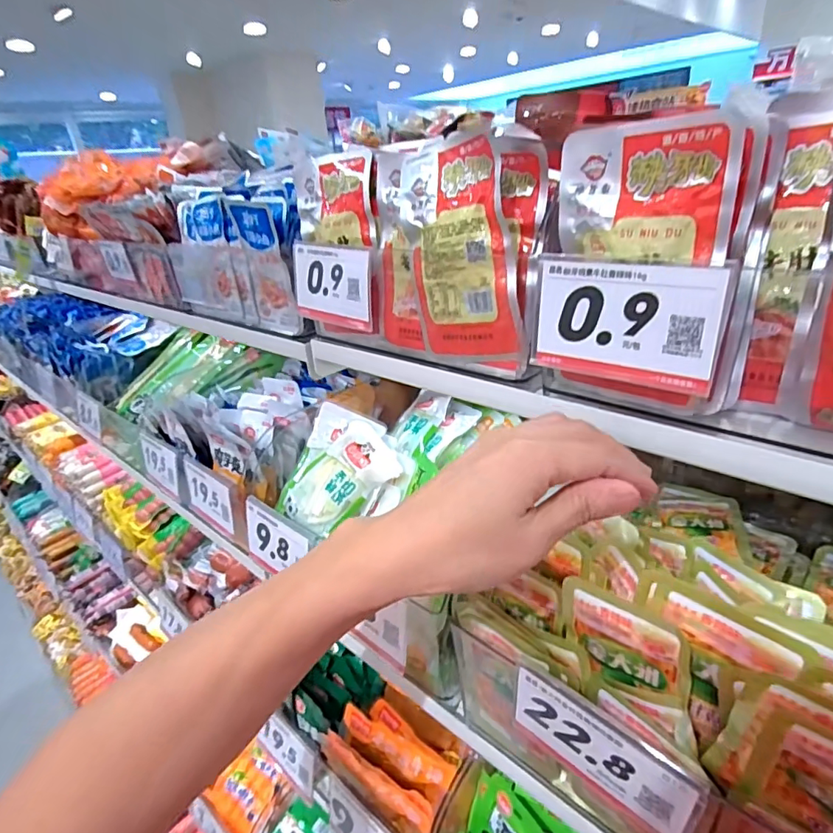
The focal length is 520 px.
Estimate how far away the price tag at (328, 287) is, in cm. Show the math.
Edges: (332, 246), (333, 324)
True span ≈ 6.5 cm
Apparent span = √((333 - 332)² + (324 - 246)²) = 78 px
Distance from the camera = focal length × true span / apparent span = 520 × 6.5 / 78 = 43.3 cm
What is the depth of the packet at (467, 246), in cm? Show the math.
Edges: (442, 138), (475, 360)
True span ≈ 15.2 cm
Apparent span = √((475 - 442)² + (360 - 138)²) = 224 px
Distance from the camera = focal length × true span / apparent span = 520 × 15.2 / 224 = 35.3 cm
